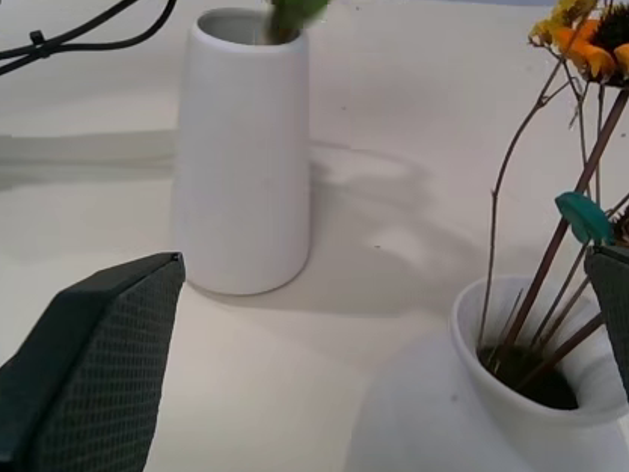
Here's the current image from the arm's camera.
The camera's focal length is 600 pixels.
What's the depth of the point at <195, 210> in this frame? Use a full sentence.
Along the camera's viewing axis, the point at <195, 210> is 0.30 m out.
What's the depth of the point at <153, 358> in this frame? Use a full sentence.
Along the camera's viewing axis, the point at <153, 358> is 0.09 m out.
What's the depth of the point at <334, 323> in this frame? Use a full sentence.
Along the camera's viewing axis, the point at <334, 323> is 0.32 m out.
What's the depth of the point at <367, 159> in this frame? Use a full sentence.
Along the camera's viewing axis, the point at <367, 159> is 0.45 m out.
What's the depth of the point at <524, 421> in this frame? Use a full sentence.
Along the camera's viewing axis, the point at <524, 421> is 0.14 m out.
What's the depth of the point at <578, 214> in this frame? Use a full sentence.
Along the camera's viewing axis, the point at <578, 214> is 0.14 m out.
